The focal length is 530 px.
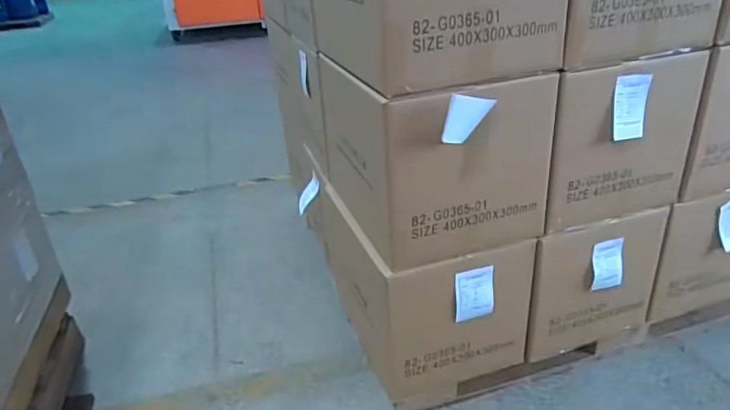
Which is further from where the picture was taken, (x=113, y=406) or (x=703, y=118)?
(x=113, y=406)

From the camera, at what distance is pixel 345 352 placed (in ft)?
4.365

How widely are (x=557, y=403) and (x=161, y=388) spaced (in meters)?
0.900

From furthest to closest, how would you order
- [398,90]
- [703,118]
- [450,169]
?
[703,118] > [450,169] > [398,90]

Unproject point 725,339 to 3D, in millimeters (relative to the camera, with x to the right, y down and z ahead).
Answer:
(898, 335, 1333)

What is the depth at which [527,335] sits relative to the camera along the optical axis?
108.5 centimetres

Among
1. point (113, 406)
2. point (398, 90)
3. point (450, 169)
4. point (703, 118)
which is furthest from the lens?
point (113, 406)

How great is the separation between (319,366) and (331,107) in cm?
62.6

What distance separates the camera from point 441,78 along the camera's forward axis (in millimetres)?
795

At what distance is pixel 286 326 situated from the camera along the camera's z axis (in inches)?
57.44

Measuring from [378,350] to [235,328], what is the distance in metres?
0.563

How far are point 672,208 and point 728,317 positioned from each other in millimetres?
557

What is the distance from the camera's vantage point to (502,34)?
800 millimetres

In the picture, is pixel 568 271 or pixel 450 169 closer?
pixel 450 169

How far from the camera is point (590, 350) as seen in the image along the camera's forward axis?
125.6 cm

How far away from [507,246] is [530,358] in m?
0.303

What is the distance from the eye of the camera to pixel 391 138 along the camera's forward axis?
2.644 feet

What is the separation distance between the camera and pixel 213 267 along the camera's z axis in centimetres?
173.7

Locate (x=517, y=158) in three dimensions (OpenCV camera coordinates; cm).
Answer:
(25.5, -7.9, 89.6)

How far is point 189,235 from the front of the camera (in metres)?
1.929

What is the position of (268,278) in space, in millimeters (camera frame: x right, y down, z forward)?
(-299, 229, 1658)

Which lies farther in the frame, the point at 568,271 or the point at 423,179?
the point at 568,271

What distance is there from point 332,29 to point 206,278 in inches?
38.73
